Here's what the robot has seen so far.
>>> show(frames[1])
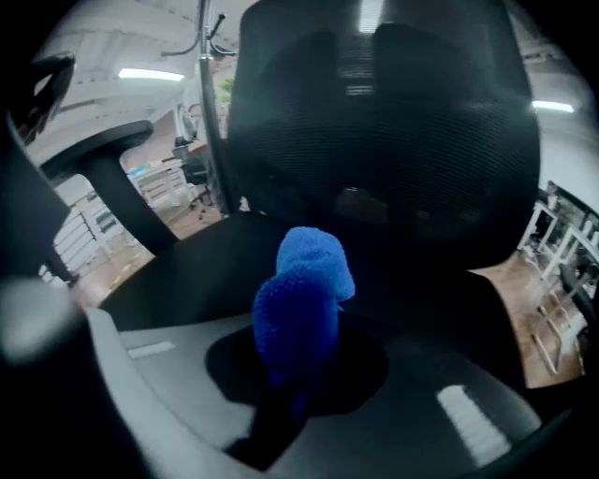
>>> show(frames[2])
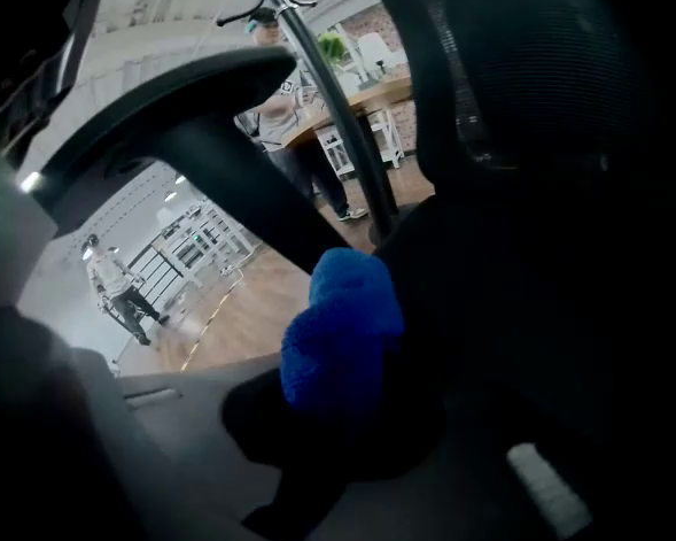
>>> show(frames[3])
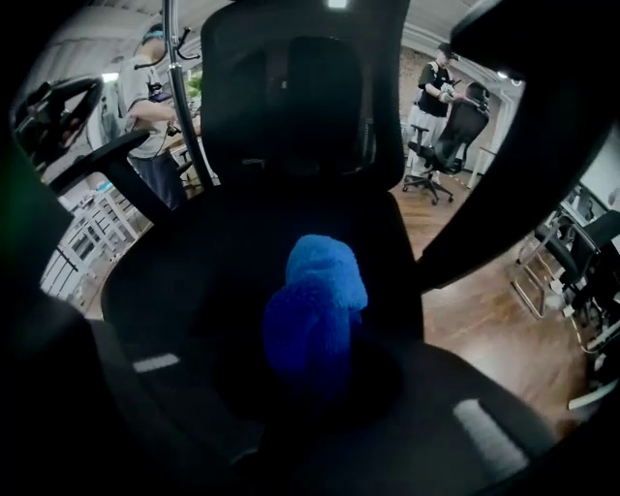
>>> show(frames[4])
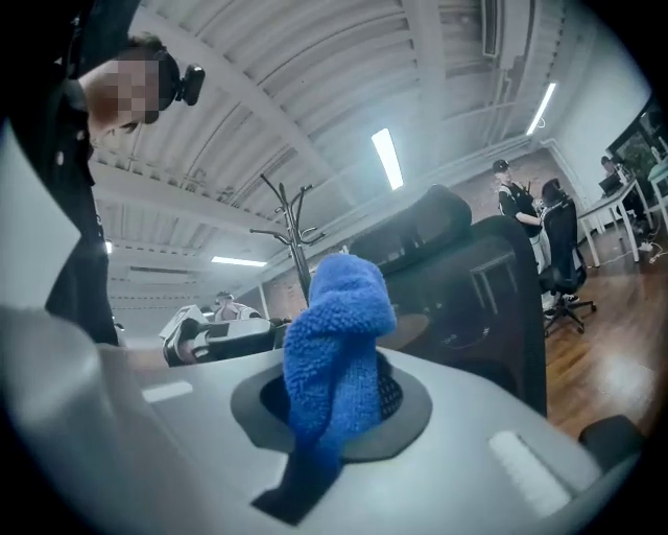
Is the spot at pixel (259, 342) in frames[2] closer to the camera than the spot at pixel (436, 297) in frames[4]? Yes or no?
no
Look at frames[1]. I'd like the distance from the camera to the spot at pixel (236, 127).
17.5 cm
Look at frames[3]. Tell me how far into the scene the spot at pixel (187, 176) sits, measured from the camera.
183.8 cm
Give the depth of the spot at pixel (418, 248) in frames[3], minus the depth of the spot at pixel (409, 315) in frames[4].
53.4 cm
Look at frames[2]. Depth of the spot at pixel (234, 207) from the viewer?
11.0 cm
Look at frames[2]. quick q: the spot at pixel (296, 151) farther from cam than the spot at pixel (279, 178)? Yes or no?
yes
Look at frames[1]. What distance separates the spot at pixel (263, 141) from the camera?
17.1 cm
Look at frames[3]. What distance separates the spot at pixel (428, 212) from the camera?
115.5 cm
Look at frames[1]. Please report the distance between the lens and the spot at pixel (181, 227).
134.5 cm
